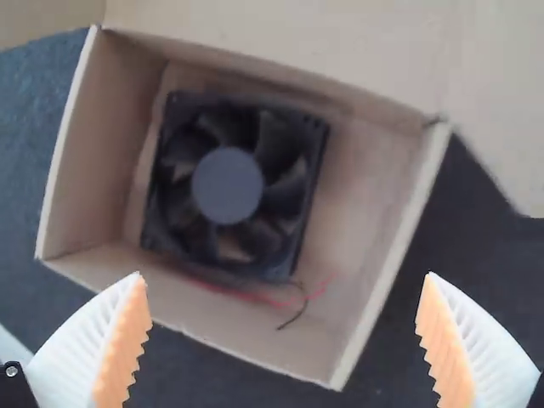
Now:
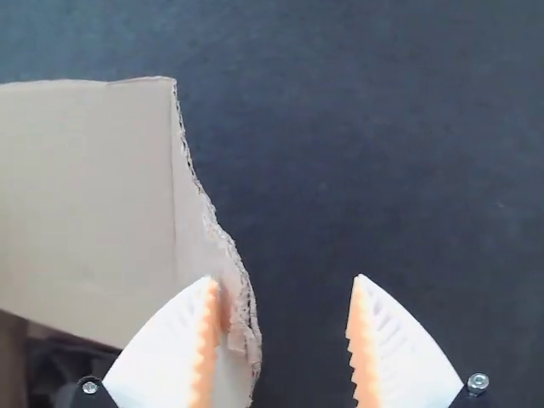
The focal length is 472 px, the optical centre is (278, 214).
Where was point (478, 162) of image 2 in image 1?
out of view
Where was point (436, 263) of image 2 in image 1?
out of view
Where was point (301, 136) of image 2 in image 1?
out of view
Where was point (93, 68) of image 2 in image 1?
out of view
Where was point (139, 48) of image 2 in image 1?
out of view
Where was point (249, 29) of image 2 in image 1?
out of view
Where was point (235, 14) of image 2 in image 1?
out of view
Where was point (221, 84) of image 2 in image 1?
out of view
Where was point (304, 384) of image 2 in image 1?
[481, 178]
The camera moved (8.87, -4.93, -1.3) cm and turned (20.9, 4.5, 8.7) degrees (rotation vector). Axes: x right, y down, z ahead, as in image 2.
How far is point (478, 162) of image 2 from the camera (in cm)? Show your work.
Same point in image 1: out of view, so can't triangulate
Depth by eye ≈ 30.1 cm
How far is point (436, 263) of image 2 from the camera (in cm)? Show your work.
Same point in image 1: out of view, so can't triangulate
Depth by eye ≈ 28.6 cm
